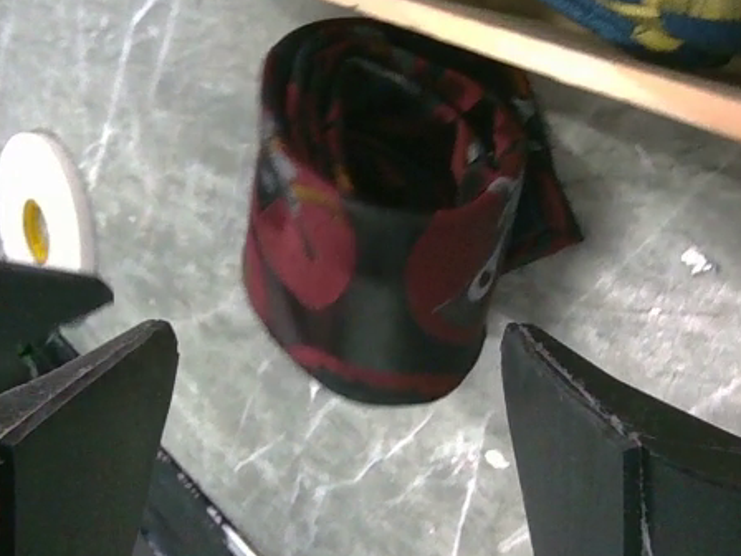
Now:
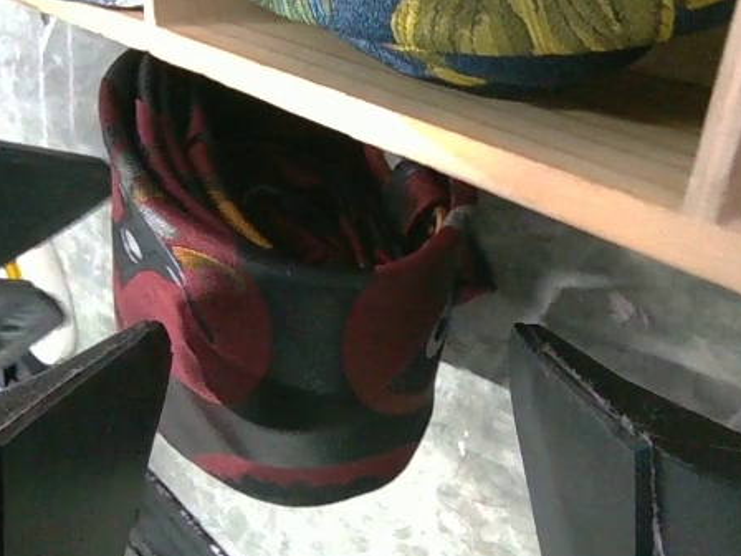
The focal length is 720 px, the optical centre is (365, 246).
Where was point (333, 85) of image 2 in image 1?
[547, 41]
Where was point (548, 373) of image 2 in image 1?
on the gripper
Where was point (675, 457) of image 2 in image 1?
on the gripper
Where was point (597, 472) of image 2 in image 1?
on the gripper
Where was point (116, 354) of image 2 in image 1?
on the gripper
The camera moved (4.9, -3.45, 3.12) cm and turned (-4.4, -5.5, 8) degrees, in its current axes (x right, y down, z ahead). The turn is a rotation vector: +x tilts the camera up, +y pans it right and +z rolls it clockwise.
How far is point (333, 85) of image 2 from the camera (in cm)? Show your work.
In image 1: (547, 41)
Lens distortion: small
With the camera's turn undone = (547, 41) rotated by (4.4, 5.5, -8) degrees = (592, -57)
Disparity in x = 592 - 333 = 259 px
Pixels from centre = 592 - 365 = 227 px
Depth = (focal length * move right - pixels from centre * move ahead) / disparity = (720 * 4.9 - 227 * 3.12) / 259 = (3528 - 708.24) / 259 = 2819.76 / 259 = 10.9 cm
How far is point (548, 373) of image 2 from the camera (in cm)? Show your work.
In image 1: it moves with the camera, so can't triangulate
Depth ~ 11.6 cm
